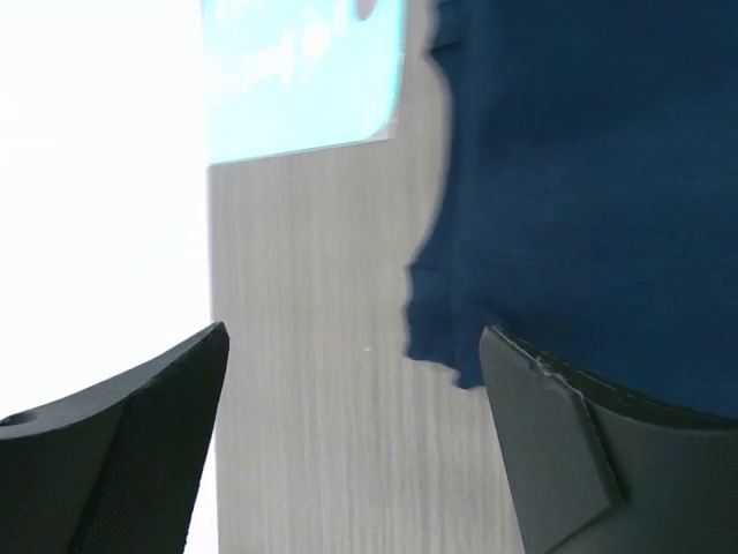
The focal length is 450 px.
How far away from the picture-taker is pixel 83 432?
0.071 meters

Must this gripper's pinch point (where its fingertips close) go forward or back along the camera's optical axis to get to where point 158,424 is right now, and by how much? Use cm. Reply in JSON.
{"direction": "back", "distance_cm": 5.2}

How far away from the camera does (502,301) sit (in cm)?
23.6

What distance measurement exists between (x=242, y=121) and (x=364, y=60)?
18.2cm

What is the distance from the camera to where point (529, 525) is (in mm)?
111

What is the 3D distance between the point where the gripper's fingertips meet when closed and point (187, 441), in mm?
60

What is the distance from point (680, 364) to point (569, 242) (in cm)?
6.8

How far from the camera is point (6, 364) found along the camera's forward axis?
390mm

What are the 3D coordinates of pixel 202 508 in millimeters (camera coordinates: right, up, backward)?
(-194, -265, -519)

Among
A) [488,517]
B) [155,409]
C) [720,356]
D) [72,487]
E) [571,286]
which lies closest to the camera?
[72,487]

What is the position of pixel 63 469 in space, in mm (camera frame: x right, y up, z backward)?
(-45, -28, -66)

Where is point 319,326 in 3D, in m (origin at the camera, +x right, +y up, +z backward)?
(-0.041, -0.038, -0.373)

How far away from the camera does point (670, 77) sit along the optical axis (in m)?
0.184

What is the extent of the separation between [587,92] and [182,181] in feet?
1.417

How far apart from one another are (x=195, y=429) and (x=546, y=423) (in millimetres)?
87

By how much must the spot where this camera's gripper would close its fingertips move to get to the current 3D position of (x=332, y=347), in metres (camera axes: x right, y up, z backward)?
(-0.026, -0.036, -0.211)

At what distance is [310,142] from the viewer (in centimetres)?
37.5

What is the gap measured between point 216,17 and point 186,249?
0.850 feet

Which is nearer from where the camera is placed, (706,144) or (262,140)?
(706,144)

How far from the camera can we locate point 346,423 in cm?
35.0

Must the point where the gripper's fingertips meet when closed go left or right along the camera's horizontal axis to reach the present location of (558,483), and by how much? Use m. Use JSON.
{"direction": "right", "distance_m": 0.043}

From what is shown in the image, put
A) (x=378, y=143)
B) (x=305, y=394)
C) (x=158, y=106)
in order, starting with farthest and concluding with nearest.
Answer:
(x=158, y=106) → (x=305, y=394) → (x=378, y=143)

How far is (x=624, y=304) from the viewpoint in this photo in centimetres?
19.6

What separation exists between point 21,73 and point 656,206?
0.507m

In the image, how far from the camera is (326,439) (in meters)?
0.369

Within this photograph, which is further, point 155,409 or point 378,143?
point 378,143
